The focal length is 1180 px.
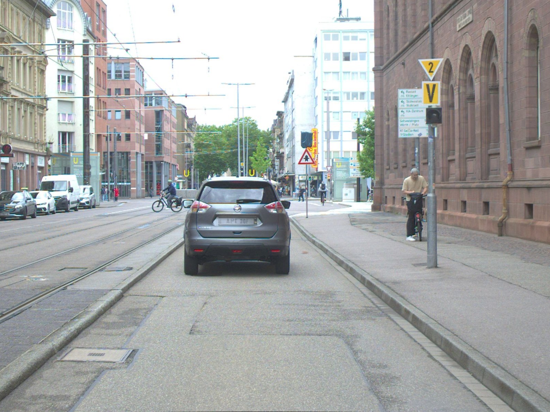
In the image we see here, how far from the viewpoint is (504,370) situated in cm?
923

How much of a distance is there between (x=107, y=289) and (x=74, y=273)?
3181mm

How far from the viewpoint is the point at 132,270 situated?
20.4 metres

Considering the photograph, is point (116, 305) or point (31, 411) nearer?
point (31, 411)

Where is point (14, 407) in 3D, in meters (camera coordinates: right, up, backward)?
(-1.78, -1.37, -8.04)

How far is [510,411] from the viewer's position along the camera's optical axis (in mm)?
8098

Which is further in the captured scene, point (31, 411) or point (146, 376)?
point (146, 376)

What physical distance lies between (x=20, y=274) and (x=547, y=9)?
14.4 meters

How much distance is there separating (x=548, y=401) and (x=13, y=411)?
11.8ft

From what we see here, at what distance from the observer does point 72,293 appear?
15764 mm

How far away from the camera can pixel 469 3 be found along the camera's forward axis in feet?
123

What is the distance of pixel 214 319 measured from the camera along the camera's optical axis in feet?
44.3

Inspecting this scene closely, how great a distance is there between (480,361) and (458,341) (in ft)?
3.77

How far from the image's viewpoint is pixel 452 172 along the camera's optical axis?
41551 mm

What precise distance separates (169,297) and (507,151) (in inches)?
744

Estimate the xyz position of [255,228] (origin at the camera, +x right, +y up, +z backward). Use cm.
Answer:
(-31, -36, -1908)

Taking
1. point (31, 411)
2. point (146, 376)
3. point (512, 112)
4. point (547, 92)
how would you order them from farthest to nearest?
point (512, 112), point (547, 92), point (146, 376), point (31, 411)

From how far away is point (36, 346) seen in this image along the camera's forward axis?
1043 centimetres

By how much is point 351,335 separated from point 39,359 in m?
3.59

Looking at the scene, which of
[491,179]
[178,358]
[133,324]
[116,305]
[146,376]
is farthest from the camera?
[491,179]

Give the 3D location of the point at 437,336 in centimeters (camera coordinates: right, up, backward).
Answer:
(164, -132, -1197)

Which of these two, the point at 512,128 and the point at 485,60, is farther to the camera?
the point at 485,60

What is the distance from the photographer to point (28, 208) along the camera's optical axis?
58.4m
